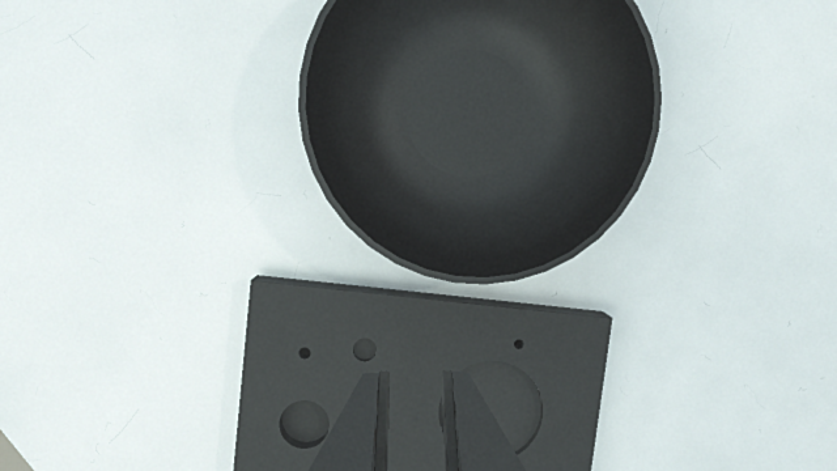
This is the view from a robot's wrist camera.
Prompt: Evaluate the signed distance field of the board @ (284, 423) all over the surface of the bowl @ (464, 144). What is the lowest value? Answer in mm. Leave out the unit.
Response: 25

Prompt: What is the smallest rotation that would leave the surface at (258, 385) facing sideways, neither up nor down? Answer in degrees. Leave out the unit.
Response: 90

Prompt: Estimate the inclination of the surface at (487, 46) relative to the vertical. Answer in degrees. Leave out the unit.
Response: 83

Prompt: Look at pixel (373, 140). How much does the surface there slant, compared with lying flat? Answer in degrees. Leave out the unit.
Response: 37

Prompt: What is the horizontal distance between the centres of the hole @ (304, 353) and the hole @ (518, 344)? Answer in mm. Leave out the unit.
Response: 102

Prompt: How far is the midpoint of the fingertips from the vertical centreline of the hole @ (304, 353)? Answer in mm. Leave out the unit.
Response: 68

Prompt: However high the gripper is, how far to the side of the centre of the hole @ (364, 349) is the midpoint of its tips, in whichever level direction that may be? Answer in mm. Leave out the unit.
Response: 52

